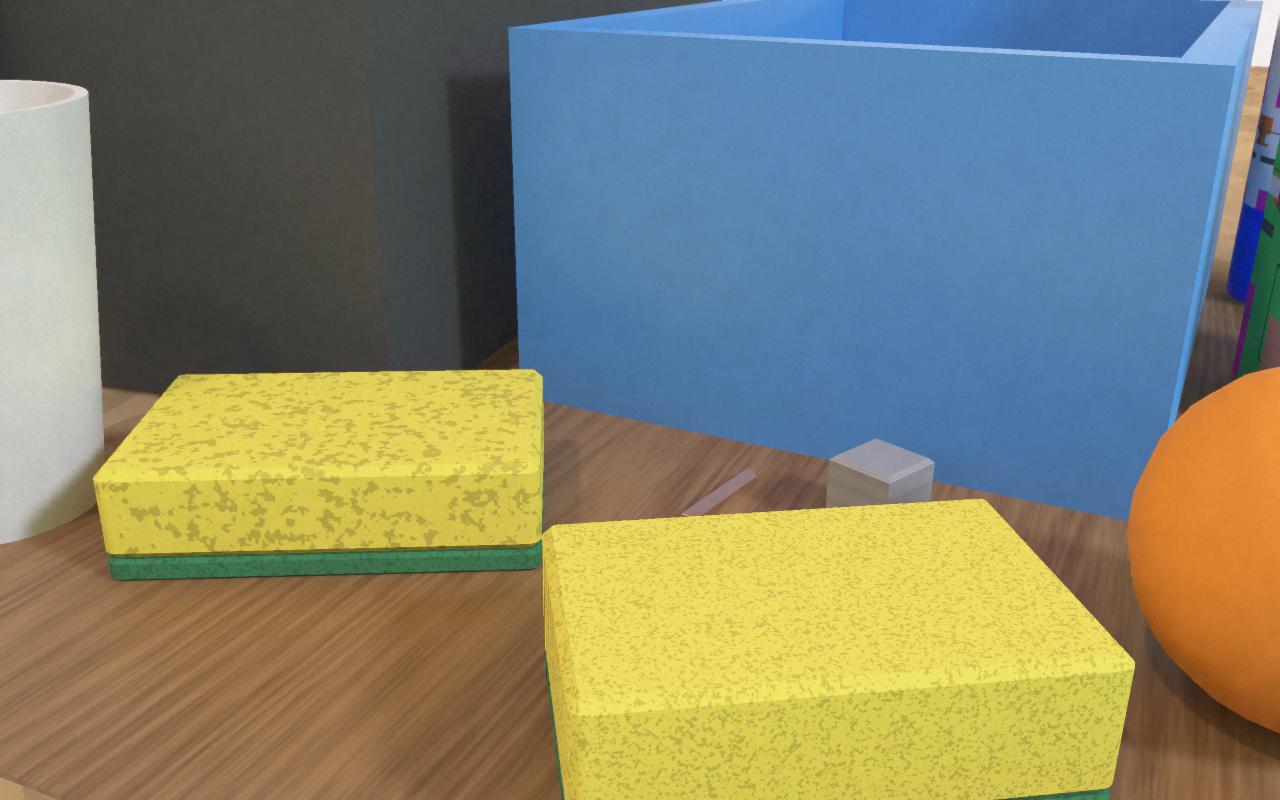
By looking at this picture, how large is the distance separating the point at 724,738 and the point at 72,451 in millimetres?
206

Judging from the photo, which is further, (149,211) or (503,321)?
(503,321)

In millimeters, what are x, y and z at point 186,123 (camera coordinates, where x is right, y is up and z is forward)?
(-138, 84, 362)

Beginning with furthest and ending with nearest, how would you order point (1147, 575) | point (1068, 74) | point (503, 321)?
point (503, 321) → point (1068, 74) → point (1147, 575)

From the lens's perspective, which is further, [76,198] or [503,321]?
[503,321]

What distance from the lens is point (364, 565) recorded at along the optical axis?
11.47 inches

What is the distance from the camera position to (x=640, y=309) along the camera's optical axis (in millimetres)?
372

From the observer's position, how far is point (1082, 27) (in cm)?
54.9

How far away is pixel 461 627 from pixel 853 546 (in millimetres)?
93

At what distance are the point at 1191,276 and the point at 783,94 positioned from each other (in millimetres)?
116

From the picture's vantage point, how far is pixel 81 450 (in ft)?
1.038

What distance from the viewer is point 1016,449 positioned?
1.085 ft

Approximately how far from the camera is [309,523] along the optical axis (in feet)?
0.939

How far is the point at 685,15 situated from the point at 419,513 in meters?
0.237

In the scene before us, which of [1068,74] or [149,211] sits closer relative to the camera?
[1068,74]

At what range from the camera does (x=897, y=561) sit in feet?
0.760

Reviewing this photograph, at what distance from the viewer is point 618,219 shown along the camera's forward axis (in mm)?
365

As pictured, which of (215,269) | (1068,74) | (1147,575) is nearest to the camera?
(1147,575)

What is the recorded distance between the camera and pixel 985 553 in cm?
23.5

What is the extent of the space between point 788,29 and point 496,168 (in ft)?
0.588

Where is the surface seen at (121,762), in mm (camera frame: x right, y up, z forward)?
(-99, -69, 227)

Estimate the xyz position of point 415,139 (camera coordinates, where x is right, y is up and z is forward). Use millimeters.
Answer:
(-70, 81, 369)

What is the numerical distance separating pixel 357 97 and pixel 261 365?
0.097 metres
